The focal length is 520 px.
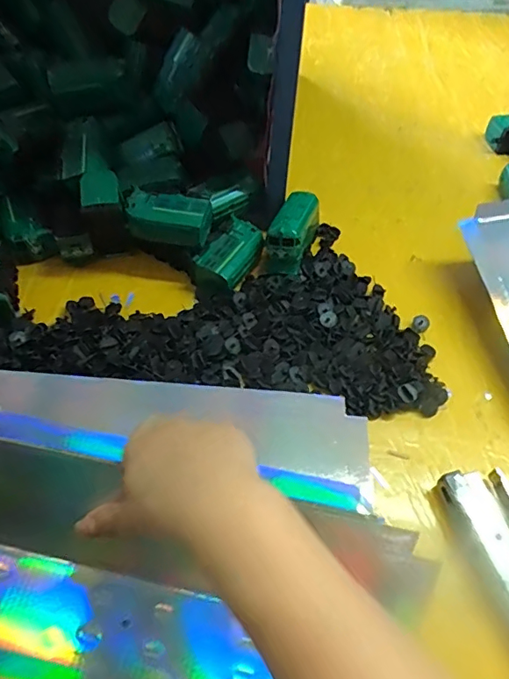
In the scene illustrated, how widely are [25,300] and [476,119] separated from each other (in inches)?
29.11

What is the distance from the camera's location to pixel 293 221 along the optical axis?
0.579 metres

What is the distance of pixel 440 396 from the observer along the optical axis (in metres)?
0.505

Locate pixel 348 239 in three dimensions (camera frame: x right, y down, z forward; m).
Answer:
(0.118, -0.125, 0.642)

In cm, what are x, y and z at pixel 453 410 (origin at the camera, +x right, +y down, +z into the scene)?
(19.4, 6.9, 50.2)

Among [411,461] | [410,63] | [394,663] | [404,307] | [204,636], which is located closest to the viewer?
[394,663]

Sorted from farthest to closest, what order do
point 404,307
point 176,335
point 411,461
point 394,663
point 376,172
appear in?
point 376,172, point 404,307, point 176,335, point 411,461, point 394,663

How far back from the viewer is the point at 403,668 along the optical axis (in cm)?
21.6

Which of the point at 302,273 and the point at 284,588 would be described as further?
the point at 302,273

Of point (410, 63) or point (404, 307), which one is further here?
point (410, 63)

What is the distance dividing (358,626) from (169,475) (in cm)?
12.1

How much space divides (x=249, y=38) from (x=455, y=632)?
0.680 m

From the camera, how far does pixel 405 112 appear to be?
0.846m

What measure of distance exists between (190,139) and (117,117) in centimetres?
9.7

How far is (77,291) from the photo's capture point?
0.578 meters

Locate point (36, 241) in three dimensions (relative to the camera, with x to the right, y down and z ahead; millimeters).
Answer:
(-253, -114, 598)

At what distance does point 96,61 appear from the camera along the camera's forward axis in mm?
590

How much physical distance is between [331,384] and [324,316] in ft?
0.284

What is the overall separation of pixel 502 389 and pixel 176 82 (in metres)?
0.508

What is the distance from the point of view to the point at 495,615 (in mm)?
380

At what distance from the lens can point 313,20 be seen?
982 millimetres

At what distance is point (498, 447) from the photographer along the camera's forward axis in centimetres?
48.4
